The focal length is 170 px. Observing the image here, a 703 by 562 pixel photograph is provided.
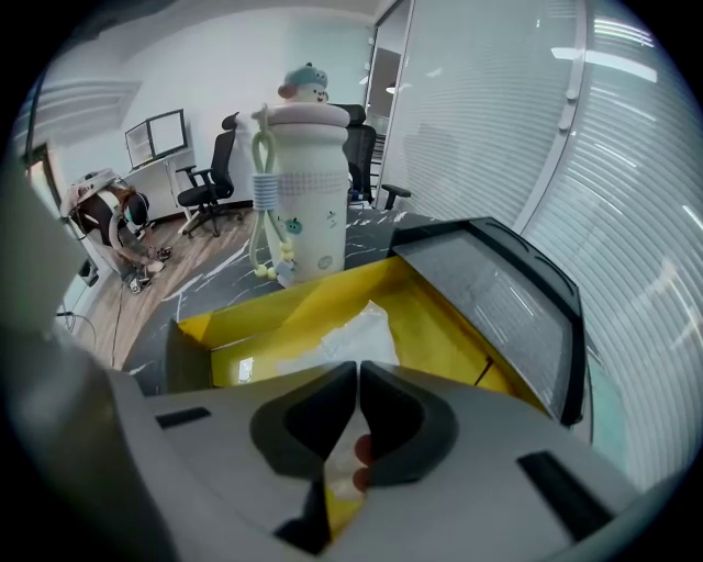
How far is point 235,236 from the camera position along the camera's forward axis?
4.816ft

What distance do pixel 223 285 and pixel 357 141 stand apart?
120.8cm

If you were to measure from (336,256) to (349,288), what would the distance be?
1.29 inches

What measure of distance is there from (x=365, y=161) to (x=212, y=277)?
45.86 inches

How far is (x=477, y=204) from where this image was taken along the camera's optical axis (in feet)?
1.61

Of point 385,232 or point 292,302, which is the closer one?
point 292,302

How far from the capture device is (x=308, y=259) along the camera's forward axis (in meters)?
0.14

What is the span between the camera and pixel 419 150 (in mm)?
720

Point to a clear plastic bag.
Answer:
[345, 328]

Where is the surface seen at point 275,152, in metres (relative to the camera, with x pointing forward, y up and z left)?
(0.079, 0.077, 0.049)

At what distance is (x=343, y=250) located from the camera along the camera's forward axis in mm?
165

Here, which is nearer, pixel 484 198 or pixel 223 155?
pixel 484 198

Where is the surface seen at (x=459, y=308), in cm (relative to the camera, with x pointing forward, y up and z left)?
(11.3, -2.3, -7.9)

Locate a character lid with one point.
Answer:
[305, 86]

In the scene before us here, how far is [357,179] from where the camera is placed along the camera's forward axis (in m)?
1.00

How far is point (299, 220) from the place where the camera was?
4.45 inches

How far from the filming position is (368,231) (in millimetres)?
297

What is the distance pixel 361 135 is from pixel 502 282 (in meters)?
1.24

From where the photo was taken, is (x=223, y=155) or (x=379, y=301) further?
(x=223, y=155)
